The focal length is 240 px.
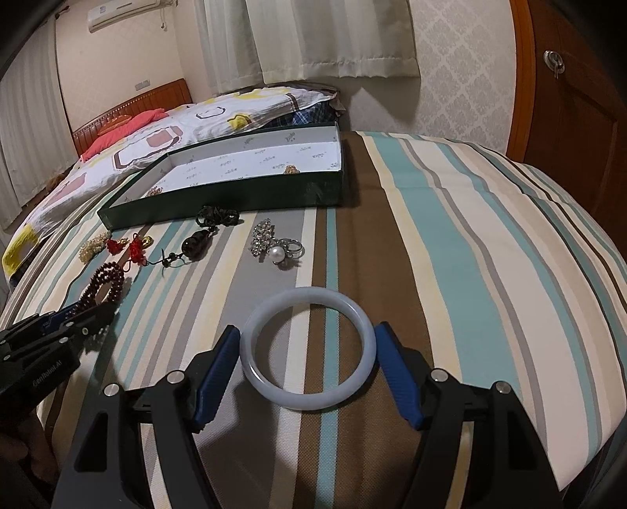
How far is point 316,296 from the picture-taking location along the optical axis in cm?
13.5

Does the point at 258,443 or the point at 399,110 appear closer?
the point at 258,443

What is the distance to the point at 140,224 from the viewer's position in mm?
250

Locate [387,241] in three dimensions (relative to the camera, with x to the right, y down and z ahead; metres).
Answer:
(0.063, -0.021, 0.176)

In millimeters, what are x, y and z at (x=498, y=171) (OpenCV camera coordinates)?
(301, -151, 261)

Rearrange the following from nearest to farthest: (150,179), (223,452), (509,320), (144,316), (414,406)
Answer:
(414,406) < (223,452) < (509,320) < (144,316) < (150,179)

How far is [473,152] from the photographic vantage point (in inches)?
12.30

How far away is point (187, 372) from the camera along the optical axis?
0.253ft

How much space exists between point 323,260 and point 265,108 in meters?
0.832

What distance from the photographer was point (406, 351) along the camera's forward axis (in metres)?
0.089

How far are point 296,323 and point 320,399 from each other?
0.164ft

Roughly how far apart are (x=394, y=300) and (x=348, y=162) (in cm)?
21.7

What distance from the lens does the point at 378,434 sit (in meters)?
0.088

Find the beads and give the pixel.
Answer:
[104, 272]

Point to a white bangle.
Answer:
(310, 295)

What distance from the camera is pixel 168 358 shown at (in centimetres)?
12.6

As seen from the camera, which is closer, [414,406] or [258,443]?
[414,406]

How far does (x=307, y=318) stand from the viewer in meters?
0.139

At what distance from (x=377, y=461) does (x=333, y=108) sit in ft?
3.709
